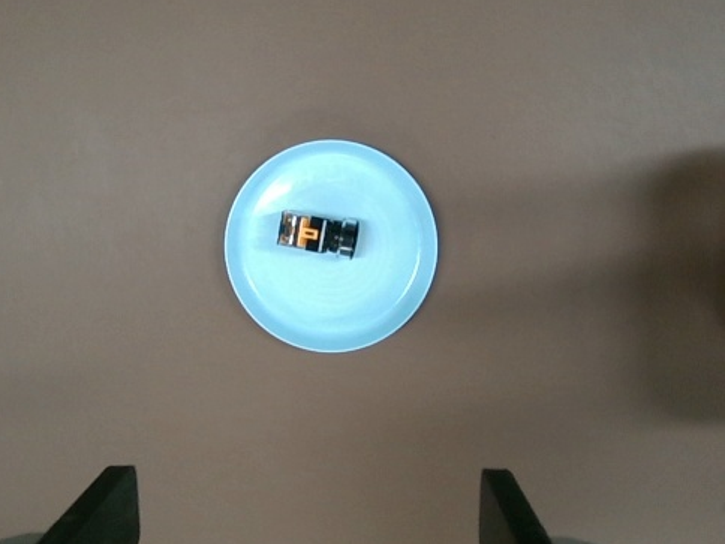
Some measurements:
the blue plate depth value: 52.4 cm
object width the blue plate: 18.4 cm
